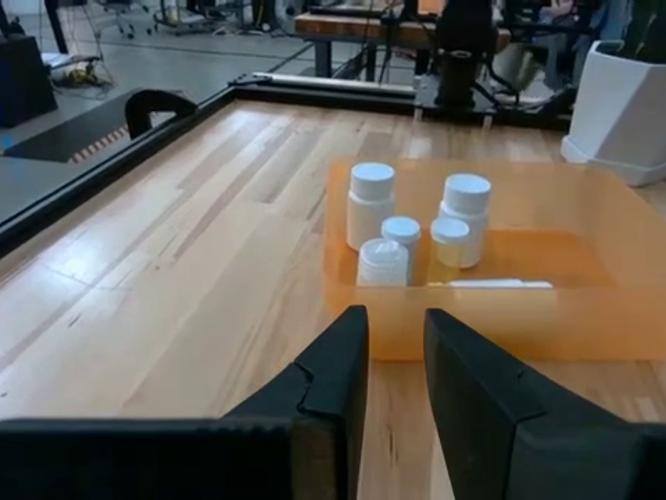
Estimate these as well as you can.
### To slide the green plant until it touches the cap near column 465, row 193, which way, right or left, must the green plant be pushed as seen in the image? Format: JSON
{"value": "left"}

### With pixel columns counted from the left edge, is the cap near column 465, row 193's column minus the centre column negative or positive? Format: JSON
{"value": "positive"}

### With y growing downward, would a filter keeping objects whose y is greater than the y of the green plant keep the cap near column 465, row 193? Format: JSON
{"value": "yes"}

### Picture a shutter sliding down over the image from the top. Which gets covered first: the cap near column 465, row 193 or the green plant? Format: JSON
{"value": "the green plant"}

